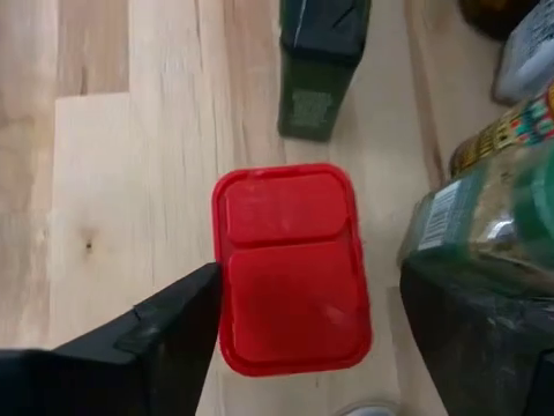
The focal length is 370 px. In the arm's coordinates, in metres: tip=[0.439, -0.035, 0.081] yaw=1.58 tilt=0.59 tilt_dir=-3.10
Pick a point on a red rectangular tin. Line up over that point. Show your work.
Red rectangular tin: pixel (291, 269)
Spot straight below the gripper: (308, 276)
Gap right in the picture ≈ -0.005 m
Gap up in the picture ≈ 0.001 m
Picture right, in the arm's axes = (cos(yaw), sin(yaw)) = (cos(1.58), sin(1.58)) = (-0.009, 1.000)
Picture up, in the arm's axes = (-sin(yaw), cos(yaw)) = (-1.000, -0.009)
Move = gap right * picture right + gap up * picture up = -0.005 * (-0.009, 1.000) + 0.001 * (-1.000, -0.009) = (-0.001, -0.005) m
New position = tip + move = (0.439, -0.035) + (-0.001, -0.005) = (0.438, -0.040) m
Length of the move = sqrt((-0.001)^2 + (-0.005)^2) = 0.005 m
Already lined up (within 0.02 m)? 0.005 < 0.02, so yes
